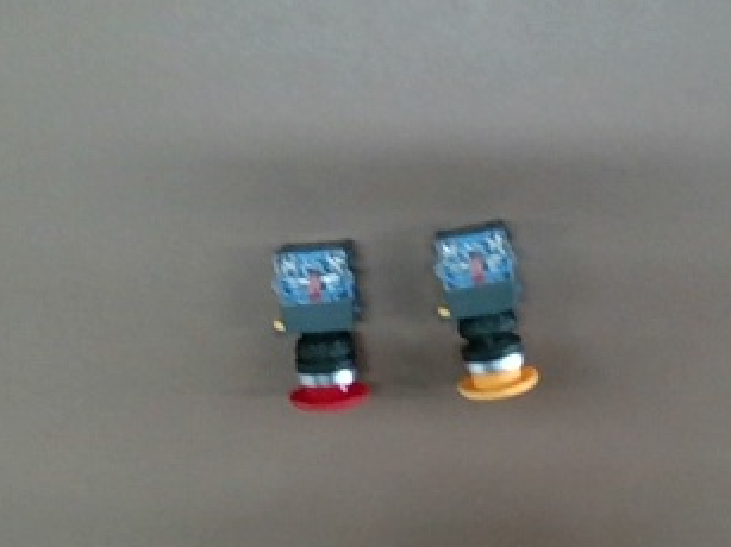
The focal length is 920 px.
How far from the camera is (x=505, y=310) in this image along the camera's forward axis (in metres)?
0.423

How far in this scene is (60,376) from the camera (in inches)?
18.99

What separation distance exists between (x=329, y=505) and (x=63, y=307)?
0.168 meters

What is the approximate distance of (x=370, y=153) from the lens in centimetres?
44.1

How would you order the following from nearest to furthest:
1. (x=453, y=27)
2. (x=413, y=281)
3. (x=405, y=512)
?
1. (x=453, y=27)
2. (x=413, y=281)
3. (x=405, y=512)

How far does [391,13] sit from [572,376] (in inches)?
7.71

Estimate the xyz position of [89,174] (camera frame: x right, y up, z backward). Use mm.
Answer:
(-131, 47, -457)

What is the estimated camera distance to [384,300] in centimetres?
45.7

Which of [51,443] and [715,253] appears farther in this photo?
[51,443]

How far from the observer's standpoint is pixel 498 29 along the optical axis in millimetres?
422

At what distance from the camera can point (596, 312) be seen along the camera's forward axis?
447mm

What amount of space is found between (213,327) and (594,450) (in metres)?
0.204

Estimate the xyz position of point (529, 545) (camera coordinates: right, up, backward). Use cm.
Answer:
(8.8, -14.6, -48.0)

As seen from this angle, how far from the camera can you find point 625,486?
467mm

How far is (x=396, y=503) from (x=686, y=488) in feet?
0.502

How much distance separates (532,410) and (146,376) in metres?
0.197

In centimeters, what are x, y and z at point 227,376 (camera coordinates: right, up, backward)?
(-6.9, -5.3, -47.4)

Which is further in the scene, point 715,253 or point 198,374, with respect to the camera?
point 198,374

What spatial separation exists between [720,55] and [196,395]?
30.4cm

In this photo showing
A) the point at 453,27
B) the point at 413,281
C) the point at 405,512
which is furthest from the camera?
the point at 405,512

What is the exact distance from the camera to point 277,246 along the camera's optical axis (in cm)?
45.6

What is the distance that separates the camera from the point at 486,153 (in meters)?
0.435
